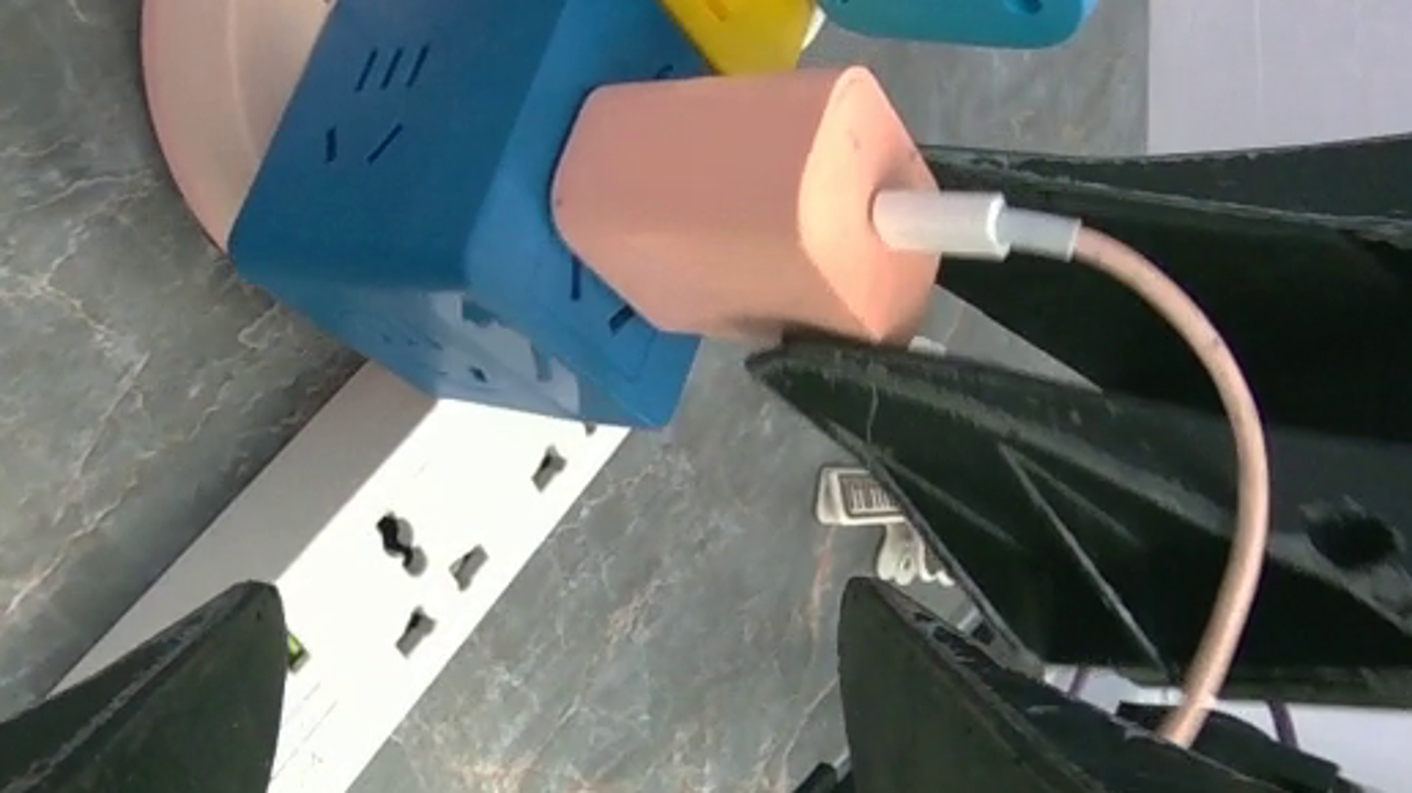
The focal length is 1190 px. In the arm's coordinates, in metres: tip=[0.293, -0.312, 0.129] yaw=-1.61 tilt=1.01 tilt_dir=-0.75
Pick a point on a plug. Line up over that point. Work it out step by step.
Plug: at (726, 173)
Spot straight below the gripper: (122, 485)
Error right in the image ≈ 0.030 m
Error up in the image ≈ 0.054 m
Image right, in the arm's axes = (cos(yaw), sin(yaw)) = (cos(-1.61), sin(-1.61)) = (-0.039, -0.999)
Image up, in the arm's axes = (-sin(yaw), cos(yaw)) = (0.999, -0.039)
Move = error right × image right + error up × image up = 0.030 × (-0.039, -0.999) + 0.054 × (0.999, -0.039) = (0.053, -0.032) m
Goal = tip + move = (0.293, -0.312) + (0.053, -0.032) = (0.346, -0.344) m
Distance to move = √(0.053² + (-0.032)²) = 0.062 m
Lined up before moving (within 0.02 m)? 0.062 ≥ 0.02, so no
